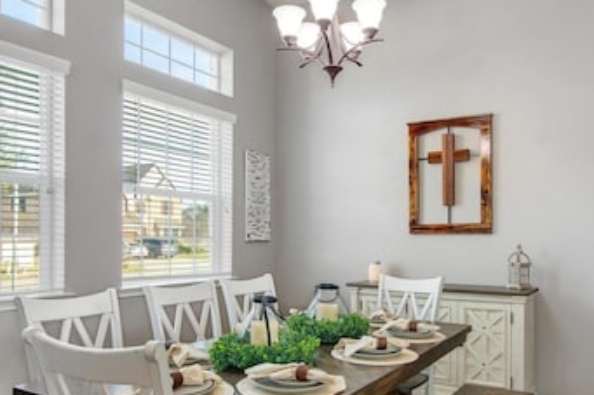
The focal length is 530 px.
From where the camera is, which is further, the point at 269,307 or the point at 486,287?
the point at 486,287

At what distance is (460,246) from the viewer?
408 centimetres

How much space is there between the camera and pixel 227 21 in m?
4.65

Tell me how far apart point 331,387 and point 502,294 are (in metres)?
2.18

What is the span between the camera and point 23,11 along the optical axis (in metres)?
3.28

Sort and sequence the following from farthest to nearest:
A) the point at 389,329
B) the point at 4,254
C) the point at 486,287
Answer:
the point at 486,287
the point at 4,254
the point at 389,329

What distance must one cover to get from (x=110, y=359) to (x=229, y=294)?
5.78 feet

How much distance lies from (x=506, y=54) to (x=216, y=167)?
2.46 m

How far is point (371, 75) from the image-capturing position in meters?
4.63

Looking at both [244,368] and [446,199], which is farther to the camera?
[446,199]

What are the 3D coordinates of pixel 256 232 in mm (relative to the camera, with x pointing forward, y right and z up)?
(4833, -351, -330)

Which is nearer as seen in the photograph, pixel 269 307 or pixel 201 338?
pixel 269 307

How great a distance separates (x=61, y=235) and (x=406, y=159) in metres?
2.63

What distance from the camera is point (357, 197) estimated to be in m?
4.64

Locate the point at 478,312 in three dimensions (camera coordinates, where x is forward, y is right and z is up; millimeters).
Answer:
(3544, 1262, -802)

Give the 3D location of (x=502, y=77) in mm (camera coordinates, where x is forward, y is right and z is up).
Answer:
(4008, 1563, 897)

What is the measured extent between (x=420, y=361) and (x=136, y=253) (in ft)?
7.83

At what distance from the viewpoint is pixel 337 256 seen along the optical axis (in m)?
4.72

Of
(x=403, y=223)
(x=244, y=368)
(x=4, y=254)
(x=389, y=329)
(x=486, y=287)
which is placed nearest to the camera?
(x=244, y=368)

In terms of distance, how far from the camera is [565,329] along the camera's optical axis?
3613 millimetres

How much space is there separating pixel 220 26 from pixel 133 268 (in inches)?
83.8

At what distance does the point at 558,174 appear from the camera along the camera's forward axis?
3.73 meters

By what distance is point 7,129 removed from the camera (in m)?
3.13
